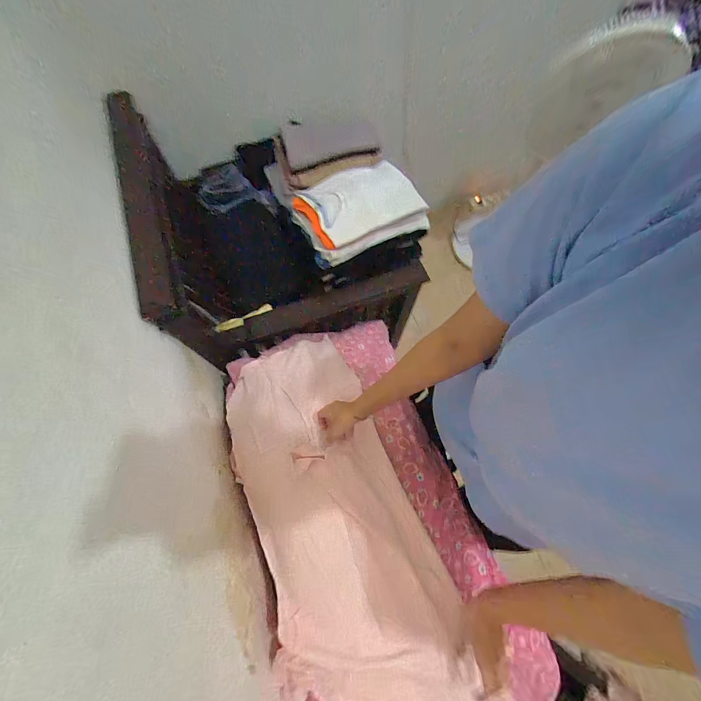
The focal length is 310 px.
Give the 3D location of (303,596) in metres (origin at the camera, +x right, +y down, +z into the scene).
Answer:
(-0.090, 0.468, 0.591)

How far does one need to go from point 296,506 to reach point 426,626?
0.982 ft

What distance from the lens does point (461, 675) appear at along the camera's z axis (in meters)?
0.516

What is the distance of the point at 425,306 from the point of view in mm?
1075

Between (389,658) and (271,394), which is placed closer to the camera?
(389,658)

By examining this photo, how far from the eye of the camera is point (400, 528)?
1.949 feet

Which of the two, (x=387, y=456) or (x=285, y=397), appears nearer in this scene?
(x=387, y=456)

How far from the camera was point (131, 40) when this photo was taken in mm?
609

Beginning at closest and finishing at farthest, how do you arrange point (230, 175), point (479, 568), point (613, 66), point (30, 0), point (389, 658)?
1. point (30, 0)
2. point (389, 658)
3. point (479, 568)
4. point (613, 66)
5. point (230, 175)

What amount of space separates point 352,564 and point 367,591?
0.049 m

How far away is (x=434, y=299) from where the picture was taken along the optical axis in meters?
1.078

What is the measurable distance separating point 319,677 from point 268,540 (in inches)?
9.25

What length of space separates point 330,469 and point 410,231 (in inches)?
25.15

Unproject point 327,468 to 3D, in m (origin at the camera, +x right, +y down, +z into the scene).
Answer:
(-0.045, 0.232, 0.611)

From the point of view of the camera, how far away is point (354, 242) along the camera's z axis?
769mm

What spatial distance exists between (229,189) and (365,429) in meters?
0.944

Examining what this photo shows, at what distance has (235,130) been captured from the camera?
96.2 centimetres

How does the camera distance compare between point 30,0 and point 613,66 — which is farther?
point 613,66

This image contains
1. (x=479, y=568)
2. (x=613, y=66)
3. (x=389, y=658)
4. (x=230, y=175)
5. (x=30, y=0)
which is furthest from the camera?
(x=230, y=175)

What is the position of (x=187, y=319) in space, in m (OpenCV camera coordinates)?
(-0.444, -0.084, 0.848)

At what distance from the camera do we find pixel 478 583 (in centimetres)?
58.1

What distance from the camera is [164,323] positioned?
83.5cm

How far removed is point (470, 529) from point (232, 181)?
1195 millimetres
